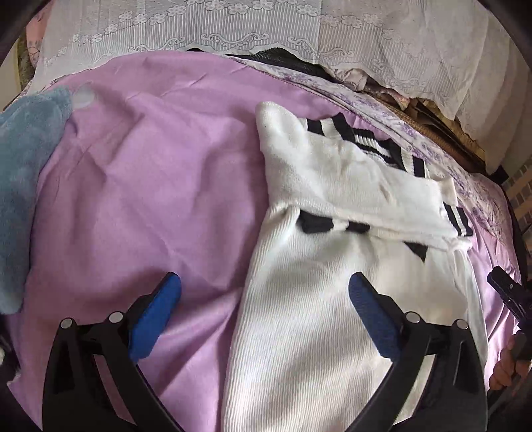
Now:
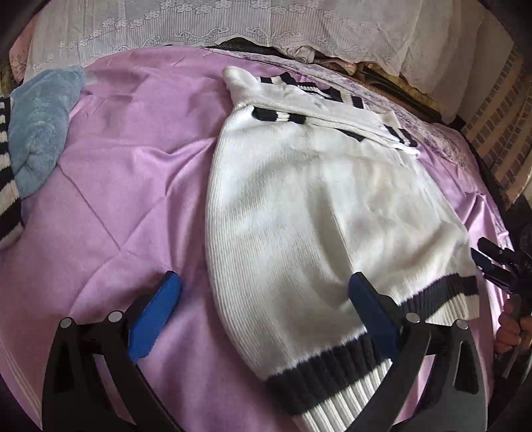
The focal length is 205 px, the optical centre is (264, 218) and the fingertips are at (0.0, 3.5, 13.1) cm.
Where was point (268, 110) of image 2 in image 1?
[321, 217]
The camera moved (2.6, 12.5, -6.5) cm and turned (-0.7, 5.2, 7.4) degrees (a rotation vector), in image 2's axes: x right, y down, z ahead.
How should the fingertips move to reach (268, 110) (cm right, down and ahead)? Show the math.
Match in image 1: (321, 217)
Lens distortion: too large to triangulate
Depth ≈ 22.6 cm
Right of the camera ≈ 0.5 cm
Down from the camera ≈ -13.2 cm
Offset = (right, down, depth) - fingertips = (0.5, -13.2, 22.6) - (0.0, 3.5, 13.1) = (0.5, -16.7, 9.5) cm
Between the fingers? no
